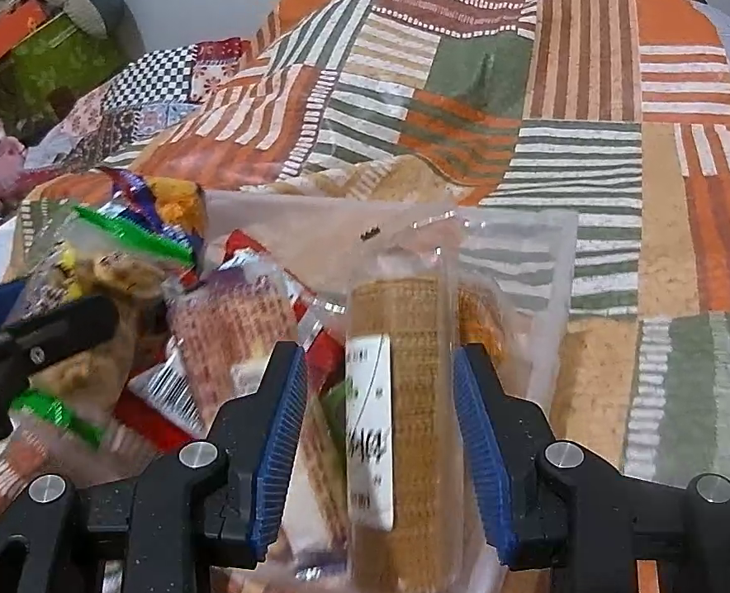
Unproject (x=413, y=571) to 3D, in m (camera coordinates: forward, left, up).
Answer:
(0.140, -0.014, -0.085)

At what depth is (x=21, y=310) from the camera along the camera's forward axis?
0.166 meters

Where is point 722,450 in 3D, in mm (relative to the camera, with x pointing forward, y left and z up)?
(161, -141, -66)

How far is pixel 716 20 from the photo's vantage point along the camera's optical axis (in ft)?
1.418

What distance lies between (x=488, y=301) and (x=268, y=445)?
0.118 metres

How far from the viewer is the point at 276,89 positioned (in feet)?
1.612

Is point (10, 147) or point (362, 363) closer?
point (362, 363)

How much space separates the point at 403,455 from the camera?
0.481 feet

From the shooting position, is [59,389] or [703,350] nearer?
[59,389]

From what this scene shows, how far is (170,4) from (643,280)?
5.611 ft

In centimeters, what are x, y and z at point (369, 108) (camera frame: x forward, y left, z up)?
(46.9, -0.4, 18.0)

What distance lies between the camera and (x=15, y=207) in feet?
2.886

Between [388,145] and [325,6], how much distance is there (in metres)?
0.234

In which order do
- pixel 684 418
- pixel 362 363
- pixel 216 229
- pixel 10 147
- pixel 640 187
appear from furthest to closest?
pixel 10 147 > pixel 640 187 > pixel 216 229 > pixel 684 418 > pixel 362 363

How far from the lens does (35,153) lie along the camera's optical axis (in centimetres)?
91.9

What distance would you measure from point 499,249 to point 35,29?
1654 millimetres

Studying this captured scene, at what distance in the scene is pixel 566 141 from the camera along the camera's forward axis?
17.35 inches

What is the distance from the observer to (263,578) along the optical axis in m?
0.182

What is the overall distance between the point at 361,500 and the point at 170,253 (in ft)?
0.391

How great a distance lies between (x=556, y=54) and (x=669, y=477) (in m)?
0.472

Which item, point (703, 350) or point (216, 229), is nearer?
point (703, 350)

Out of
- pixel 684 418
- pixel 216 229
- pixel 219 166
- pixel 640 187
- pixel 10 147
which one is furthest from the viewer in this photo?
pixel 10 147

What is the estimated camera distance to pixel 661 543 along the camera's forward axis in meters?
0.065
